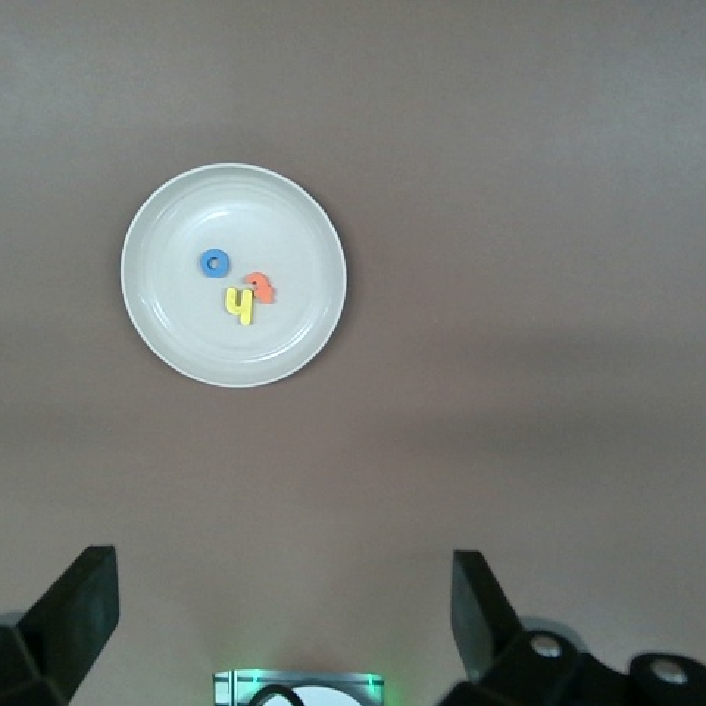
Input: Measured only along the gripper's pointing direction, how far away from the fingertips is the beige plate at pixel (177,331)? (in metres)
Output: Approx. 0.376 metres.
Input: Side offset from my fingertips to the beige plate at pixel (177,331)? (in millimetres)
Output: Maybe 126 millimetres to the left.
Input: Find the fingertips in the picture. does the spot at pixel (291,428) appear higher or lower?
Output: The spot at pixel (291,428) is higher in the picture.
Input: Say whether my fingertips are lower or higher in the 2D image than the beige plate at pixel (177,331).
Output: In the 2D image, the fingertips appear lower than the beige plate at pixel (177,331).
